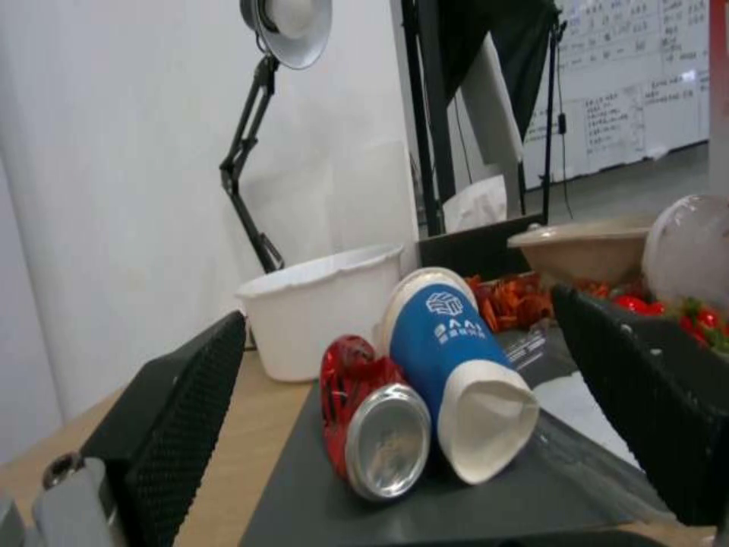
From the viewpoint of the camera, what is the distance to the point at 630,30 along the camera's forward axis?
2.31 metres

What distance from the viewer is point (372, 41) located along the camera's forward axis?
74.8 cm

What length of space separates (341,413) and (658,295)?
0.31 m

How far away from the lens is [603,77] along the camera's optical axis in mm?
2350

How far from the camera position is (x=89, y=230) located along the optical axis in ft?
2.77

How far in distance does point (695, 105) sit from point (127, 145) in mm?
3118

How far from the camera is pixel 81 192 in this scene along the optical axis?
83.4 cm

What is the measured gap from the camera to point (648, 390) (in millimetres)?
75

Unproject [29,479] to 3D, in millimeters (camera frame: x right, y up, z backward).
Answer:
(-338, -151, -370)

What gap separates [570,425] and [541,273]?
261mm

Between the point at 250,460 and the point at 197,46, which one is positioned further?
the point at 197,46

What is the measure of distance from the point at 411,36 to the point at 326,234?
79.9 cm

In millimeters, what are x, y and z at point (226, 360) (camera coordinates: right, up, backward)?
(-40, -18, -107)

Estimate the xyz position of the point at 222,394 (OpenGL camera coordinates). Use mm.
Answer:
(-40, -25, -105)

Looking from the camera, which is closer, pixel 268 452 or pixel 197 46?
pixel 268 452

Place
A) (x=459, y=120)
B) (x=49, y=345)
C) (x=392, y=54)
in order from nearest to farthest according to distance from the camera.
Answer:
(x=392, y=54) → (x=49, y=345) → (x=459, y=120)

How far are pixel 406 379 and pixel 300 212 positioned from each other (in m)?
0.59

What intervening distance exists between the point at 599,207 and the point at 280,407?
300.4 centimetres

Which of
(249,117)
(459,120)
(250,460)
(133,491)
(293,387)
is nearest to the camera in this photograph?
(133,491)

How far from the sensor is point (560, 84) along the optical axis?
7.775ft

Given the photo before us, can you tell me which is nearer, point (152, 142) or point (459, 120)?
point (152, 142)

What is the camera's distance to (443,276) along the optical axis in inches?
11.79

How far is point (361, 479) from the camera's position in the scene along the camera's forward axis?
20.8cm
